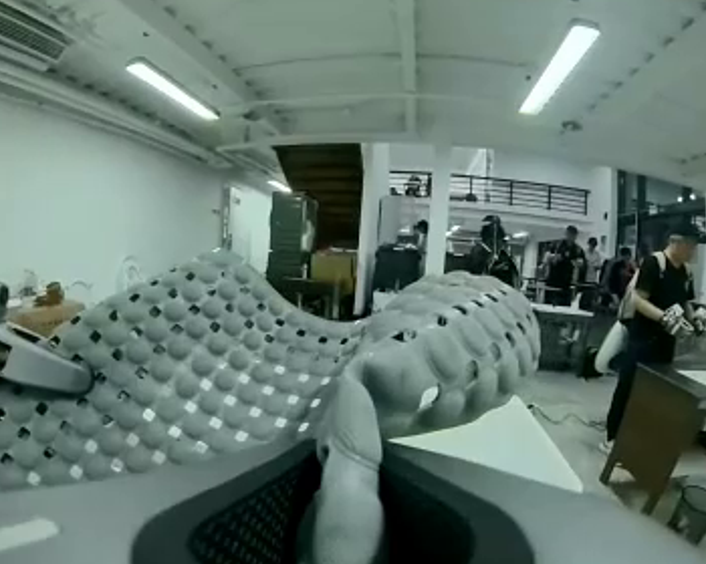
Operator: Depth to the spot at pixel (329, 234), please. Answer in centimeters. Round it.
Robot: ~531 centimeters
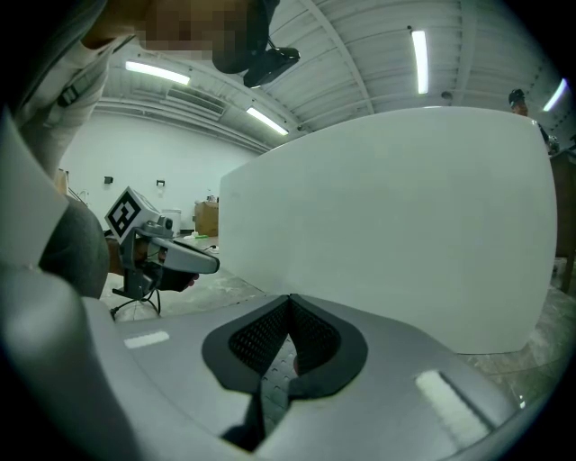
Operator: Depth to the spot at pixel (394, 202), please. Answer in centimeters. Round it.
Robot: ~25 centimeters
